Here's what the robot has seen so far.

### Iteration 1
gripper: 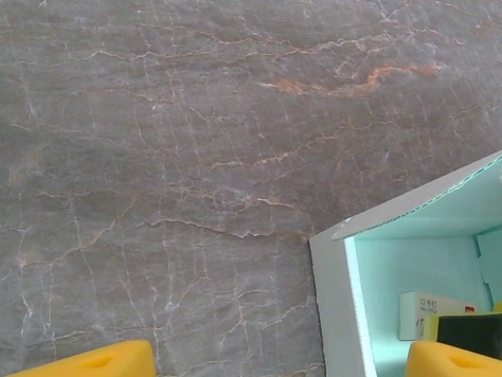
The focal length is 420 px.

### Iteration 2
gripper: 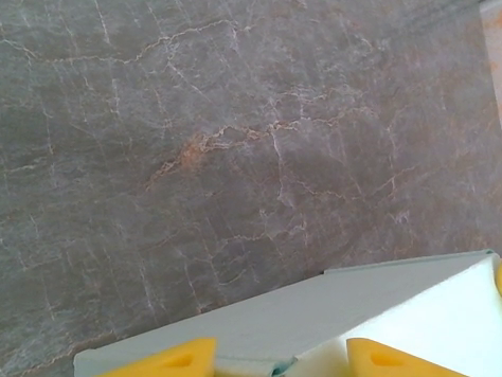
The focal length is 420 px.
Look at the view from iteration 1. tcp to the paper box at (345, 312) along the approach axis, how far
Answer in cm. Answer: roughly 10.2cm
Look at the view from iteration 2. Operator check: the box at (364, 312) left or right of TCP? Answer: right
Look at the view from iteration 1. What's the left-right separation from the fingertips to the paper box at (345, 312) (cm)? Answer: right by 3.4cm
